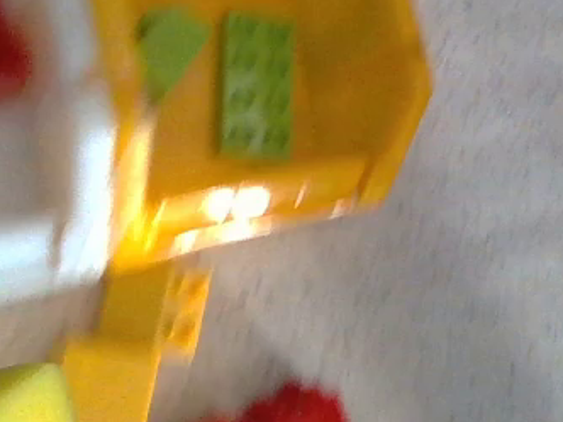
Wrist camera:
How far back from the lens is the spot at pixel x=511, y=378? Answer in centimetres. 35.1 cm
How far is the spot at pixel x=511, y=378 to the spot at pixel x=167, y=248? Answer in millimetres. 212 mm
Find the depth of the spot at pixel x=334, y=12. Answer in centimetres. 27.6 cm
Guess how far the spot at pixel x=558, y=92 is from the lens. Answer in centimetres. 39.0 cm
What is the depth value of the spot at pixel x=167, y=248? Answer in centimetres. 24.0 cm
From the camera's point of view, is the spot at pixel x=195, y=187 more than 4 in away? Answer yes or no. yes
